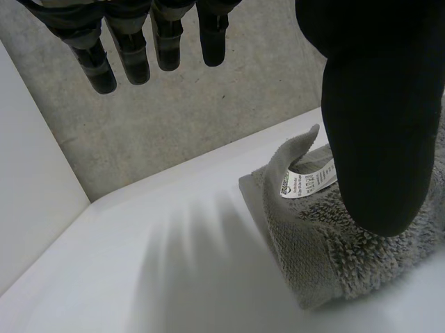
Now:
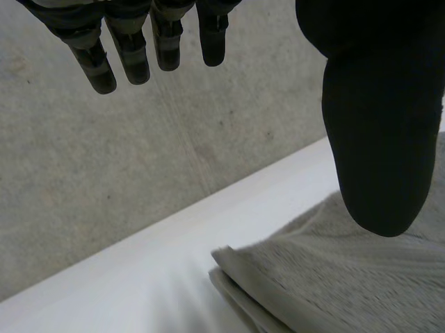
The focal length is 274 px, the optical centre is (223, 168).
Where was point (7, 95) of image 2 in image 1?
out of view
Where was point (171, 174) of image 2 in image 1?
[286, 78]
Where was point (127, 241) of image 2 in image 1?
[240, 141]
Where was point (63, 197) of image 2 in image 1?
[183, 93]
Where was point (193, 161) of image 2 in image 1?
[310, 65]
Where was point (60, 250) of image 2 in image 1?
[178, 145]
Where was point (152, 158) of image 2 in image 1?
[268, 59]
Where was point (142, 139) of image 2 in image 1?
[260, 37]
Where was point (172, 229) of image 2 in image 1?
[290, 129]
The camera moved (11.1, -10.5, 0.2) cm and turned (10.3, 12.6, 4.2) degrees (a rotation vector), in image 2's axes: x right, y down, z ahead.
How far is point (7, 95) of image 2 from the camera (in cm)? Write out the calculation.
Same point in image 1: out of view, so can't triangulate
Depth ≈ 51.9 cm
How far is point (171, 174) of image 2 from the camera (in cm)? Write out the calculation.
Same point in image 1: (286, 78)
Lens distortion: small
Corrected for the turn = (286, 78) rotated by (-10.3, -12.6, -4.2) degrees = (219, 130)
Parallax in x = 219 - 171 = 48 px
Pixels from centre = 219 - 223 = -4 px
Depth = (focal length * move right - pixels from centre * move ahead) / parallax = (274 * 11.1 - (-4) * 0.2) / 48 = (3041.4 - (-0.8)) / 48 = 3042.2 / 48 = 63.4 cm
